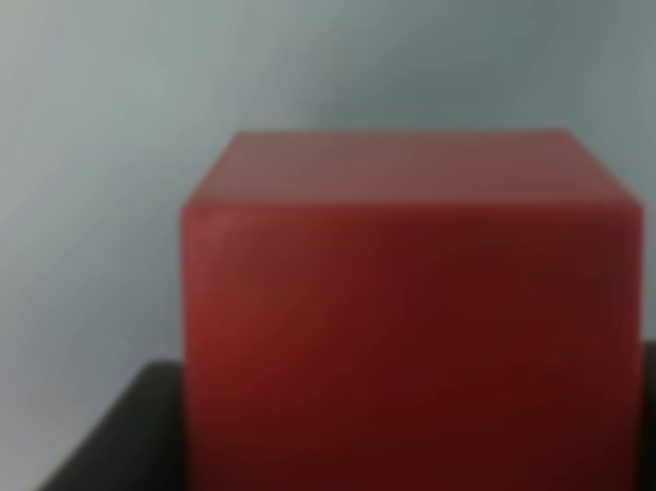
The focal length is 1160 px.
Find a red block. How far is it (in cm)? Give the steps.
Position in the image: (415, 302)
Edges: (186, 354), (641, 354)
Size in pixels = 641 − 186 = 455 px
Actual size ≈ 4.0 cm
Distance from the camera = focal length × actual size ÷ size in pixels = 1160 × 4.0 ÷ 455 = 10.2 cm
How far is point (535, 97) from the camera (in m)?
0.199
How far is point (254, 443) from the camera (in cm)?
10.3
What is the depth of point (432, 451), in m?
0.102
